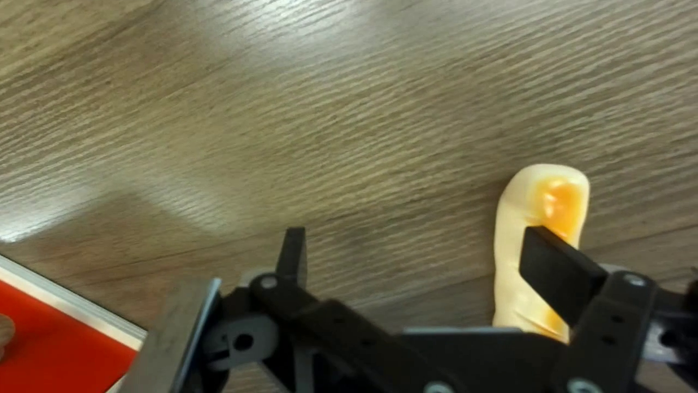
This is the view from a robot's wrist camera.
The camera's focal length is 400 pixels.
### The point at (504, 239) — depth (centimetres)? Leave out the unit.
17.7

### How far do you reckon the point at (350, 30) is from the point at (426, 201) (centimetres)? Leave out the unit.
8.5

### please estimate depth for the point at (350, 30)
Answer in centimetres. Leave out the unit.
17.7

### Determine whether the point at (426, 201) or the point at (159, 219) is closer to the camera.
point at (426, 201)

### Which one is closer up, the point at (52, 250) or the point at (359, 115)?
point at (359, 115)

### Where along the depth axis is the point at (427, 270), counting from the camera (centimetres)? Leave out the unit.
19.8

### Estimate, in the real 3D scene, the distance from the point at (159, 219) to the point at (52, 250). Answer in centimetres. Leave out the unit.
7.9

